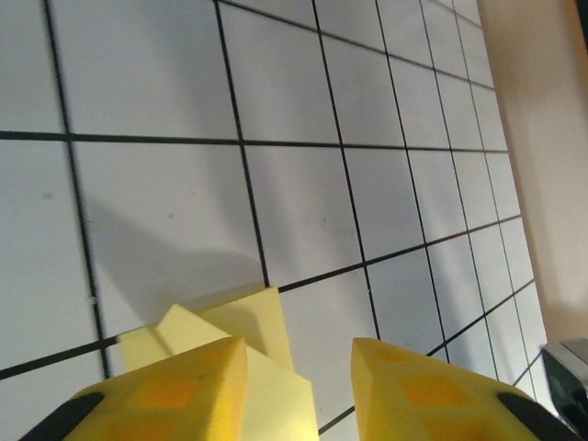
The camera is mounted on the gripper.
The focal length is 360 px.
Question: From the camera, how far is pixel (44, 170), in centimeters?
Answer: 16.6

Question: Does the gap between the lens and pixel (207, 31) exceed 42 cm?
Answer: no

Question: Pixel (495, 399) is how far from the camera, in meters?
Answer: 0.062

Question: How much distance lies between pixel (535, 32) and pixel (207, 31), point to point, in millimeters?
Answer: 583

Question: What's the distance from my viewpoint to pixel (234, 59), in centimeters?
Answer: 24.5

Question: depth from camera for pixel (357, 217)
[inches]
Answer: 12.0

